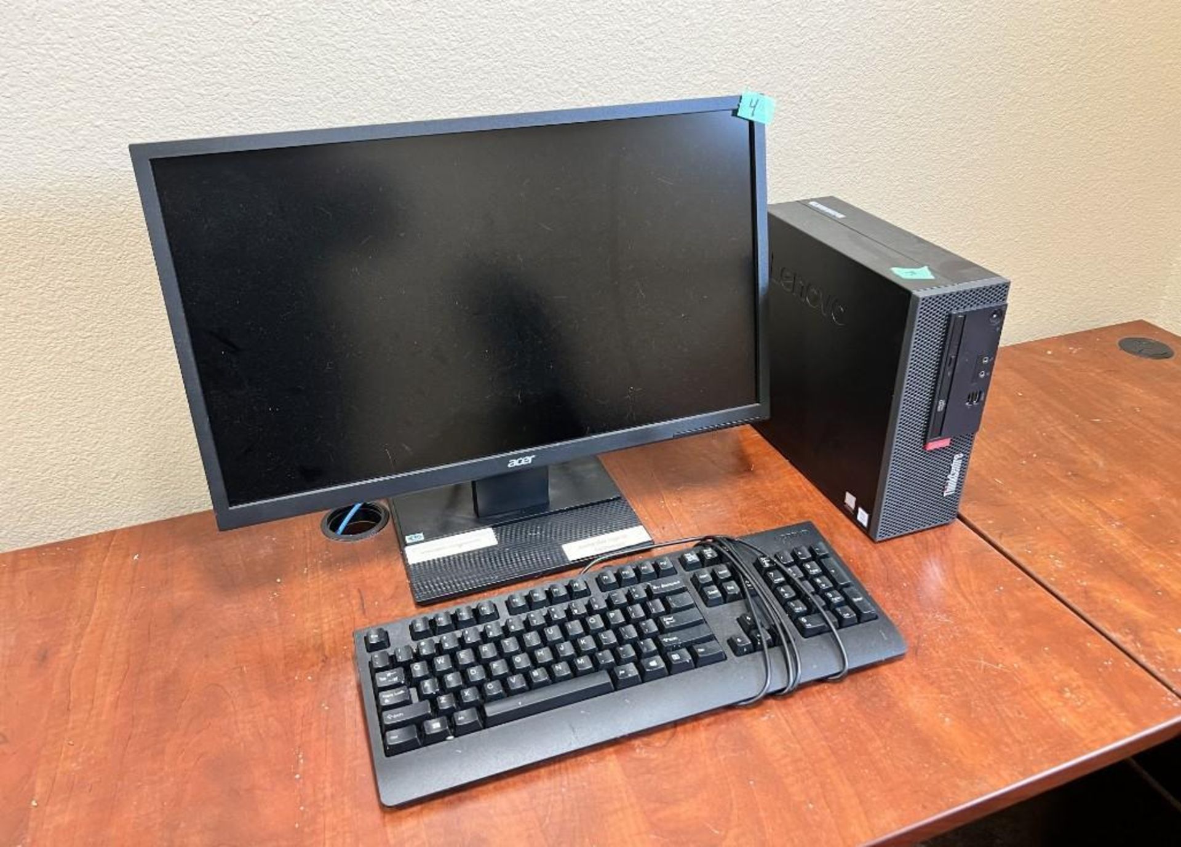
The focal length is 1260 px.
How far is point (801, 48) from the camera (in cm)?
122.2
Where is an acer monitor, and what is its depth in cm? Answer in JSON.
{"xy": [461, 319], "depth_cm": 101.8}
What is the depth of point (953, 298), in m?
1.018
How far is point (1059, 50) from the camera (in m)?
1.341
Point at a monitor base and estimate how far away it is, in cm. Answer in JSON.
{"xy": [513, 533], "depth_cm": 111.8}
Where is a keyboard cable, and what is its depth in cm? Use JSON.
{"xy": [742, 587], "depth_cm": 102.7}
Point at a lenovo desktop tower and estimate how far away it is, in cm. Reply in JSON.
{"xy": [876, 363], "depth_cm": 106.8}
